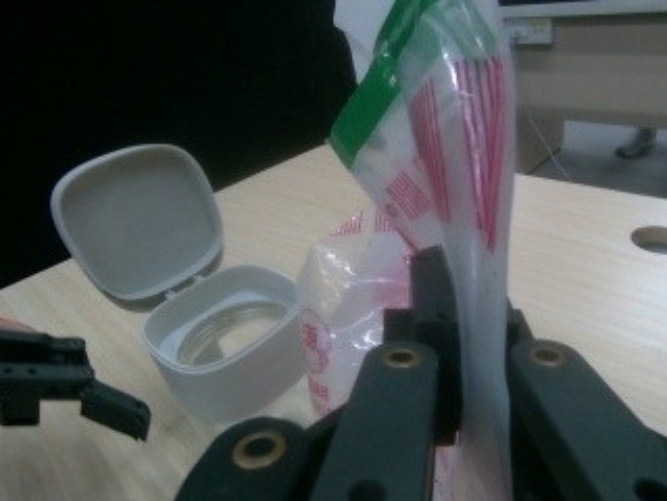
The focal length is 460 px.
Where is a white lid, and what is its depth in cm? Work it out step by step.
Location: (136, 213)
Endpoints: (107, 154), (174, 289)
Apparent size = √((174 − 107)² + (289 − 154)²) = 151 px
True size ≈ 7.8 cm
Distance from the camera = focal length × true size / apparent size = 460 × 7.8 / 151 = 23.8 cm
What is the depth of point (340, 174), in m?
0.642
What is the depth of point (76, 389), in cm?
24.1
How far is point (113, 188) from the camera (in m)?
0.222
